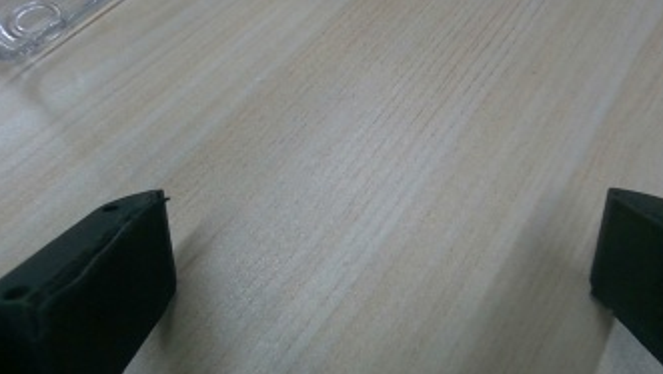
1. Estimate the depth separation of the point at (x=401, y=15) relative to the point at (x=257, y=255). [m]
The point at (x=401, y=15) sits 0.034 m further back.
2. Which object lies further away from the lens, the point at (x=189, y=235) or the point at (x=329, y=27)?
The point at (x=329, y=27) is more distant.
3. Is the point at (x=157, y=281) out past 0.1 m from the camera? Answer yes or no.
no
4. If I'm looking through this camera, how far away is the point at (x=267, y=283)? [m]
That's 0.107 m.
5. How far does the point at (x=201, y=341) lie from the point of view of this shot? [m]
It's roughly 0.102 m from the lens.
6. Distance between the point at (x=257, y=255) and the point at (x=201, y=341) please
[m]
Roughly 0.023 m.
